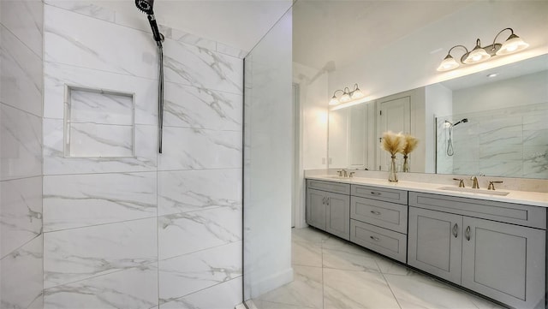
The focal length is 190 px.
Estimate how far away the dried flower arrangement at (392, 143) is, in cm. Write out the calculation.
Endpoints: (392, 131), (392, 156)
Actual size ≈ 27.2 cm
Size in pixels = 156 - 131 = 25 px
Depth = focal length · actual size / size in pixels = 190 · 27.2 / 25 = 206.7 cm
